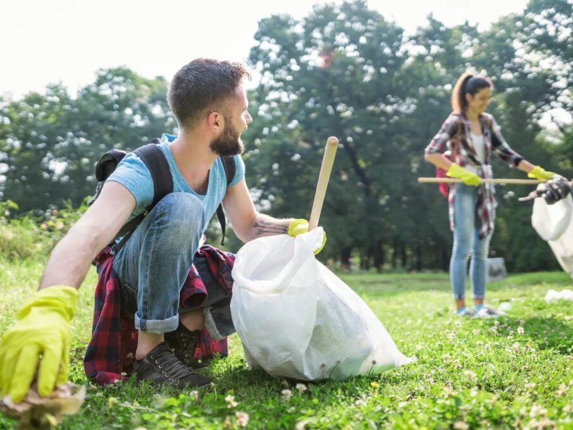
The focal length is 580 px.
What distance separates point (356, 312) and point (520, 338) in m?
1.26

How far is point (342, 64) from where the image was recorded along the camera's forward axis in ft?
77.7

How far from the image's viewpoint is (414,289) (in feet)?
35.8

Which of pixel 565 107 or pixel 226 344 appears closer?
pixel 226 344

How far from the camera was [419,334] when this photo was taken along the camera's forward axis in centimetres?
354

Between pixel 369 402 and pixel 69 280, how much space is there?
996 mm

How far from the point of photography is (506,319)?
12.4ft

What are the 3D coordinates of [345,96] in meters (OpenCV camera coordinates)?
(2.46, -4.89, 24.04)

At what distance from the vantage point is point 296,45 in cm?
2471

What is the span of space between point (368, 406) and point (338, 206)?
21.6 metres

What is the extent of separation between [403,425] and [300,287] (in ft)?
2.31

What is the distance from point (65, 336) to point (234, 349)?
1.85m

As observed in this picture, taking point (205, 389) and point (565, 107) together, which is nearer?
point (205, 389)

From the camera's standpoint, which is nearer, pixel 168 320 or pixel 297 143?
pixel 168 320

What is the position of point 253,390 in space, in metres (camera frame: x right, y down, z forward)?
(-0.12, 0.65, 2.14)

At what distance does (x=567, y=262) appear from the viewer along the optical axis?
4566 millimetres

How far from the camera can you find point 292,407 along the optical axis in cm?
181

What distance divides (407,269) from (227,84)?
22911 mm

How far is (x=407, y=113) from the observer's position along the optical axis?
23900 millimetres

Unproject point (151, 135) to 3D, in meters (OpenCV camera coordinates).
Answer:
(-6.51, -3.86, 28.01)

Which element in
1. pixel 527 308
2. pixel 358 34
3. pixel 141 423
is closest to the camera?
pixel 141 423

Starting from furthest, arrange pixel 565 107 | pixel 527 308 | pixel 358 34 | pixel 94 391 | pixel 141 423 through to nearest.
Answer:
pixel 358 34, pixel 565 107, pixel 527 308, pixel 94 391, pixel 141 423

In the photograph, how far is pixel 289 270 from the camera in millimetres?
2098
